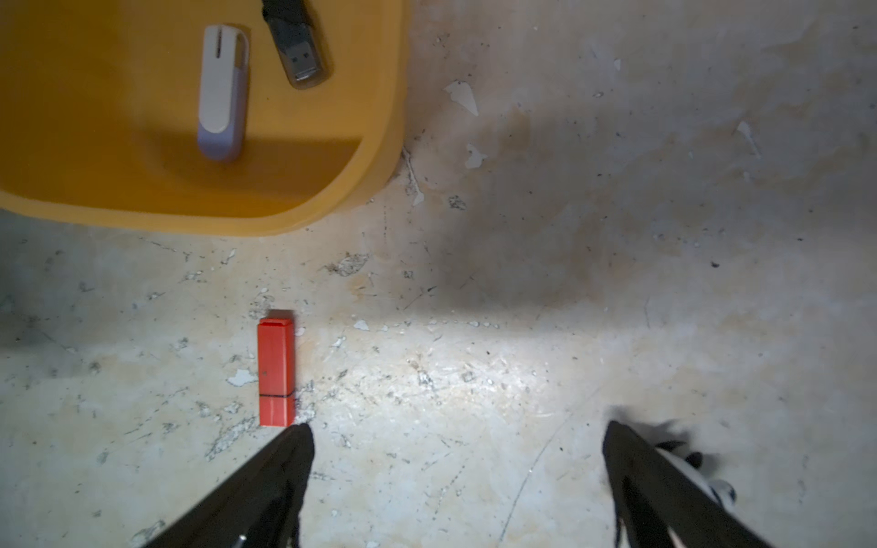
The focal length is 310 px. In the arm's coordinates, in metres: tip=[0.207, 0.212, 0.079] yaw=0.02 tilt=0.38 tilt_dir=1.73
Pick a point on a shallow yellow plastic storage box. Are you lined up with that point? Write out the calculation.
Shallow yellow plastic storage box: at (102, 160)
Spot straight below the gripper: (453, 358)
Offset right in the image ≈ -0.156 m
Offset up in the image ≈ 0.090 m
Image right, in the arm's axes = (cos(yaw), sin(yaw)) = (cos(0.02), sin(0.02)) = (1.000, 0.020)
Image up, in the arm's axes = (-sin(yaw), cos(yaw)) = (-0.020, 1.000)
Move = offset right · image right + offset up · image up = -0.156 · (1.000, 0.020) + 0.090 · (-0.020, 1.000) = (-0.158, 0.087) m
Target = tip + move = (0.207, 0.212) + (-0.158, 0.087) = (0.049, 0.299) m
Distance to move = √((-0.158)² + 0.087²) = 0.180 m
Lined up (within 0.02 m)? 0.180 ≥ 0.02, so no
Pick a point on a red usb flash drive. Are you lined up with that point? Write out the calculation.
Red usb flash drive: at (275, 332)
Spot straight below the gripper: (453, 358)
Offset right in the image ≈ -0.094 m
Offset up in the image ≈ 0.014 m
Image right, in the arm's axes = (cos(yaw), sin(yaw)) = (cos(0.02), sin(0.02)) = (1.000, 0.020)
Image up, in the arm's axes = (-sin(yaw), cos(yaw)) = (-0.020, 1.000)
Move = offset right · image right + offset up · image up = -0.094 · (1.000, 0.020) + 0.014 · (-0.020, 1.000) = (-0.094, 0.012) m
Target = tip + move = (0.207, 0.212) + (-0.094, 0.012) = (0.113, 0.224) m
Distance to move = √((-0.094)² + 0.012²) = 0.095 m
Lined up (within 0.02 m)? 0.095 ≥ 0.02, so no
